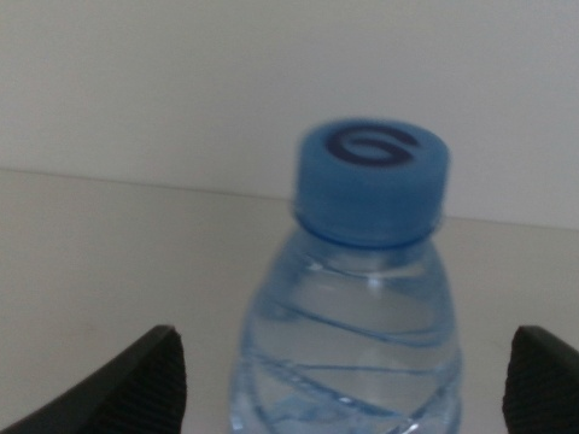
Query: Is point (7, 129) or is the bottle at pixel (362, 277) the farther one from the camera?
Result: point (7, 129)
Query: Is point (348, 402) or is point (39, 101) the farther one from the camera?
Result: point (39, 101)
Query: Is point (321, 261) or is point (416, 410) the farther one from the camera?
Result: point (321, 261)
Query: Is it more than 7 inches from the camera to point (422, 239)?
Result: yes
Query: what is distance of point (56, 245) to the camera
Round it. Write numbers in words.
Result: fourteen inches
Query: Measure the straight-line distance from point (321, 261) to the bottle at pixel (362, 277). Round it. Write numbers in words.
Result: one inch
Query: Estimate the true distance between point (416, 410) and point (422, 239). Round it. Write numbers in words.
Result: five inches
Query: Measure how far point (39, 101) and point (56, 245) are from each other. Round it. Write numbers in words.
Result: four inches
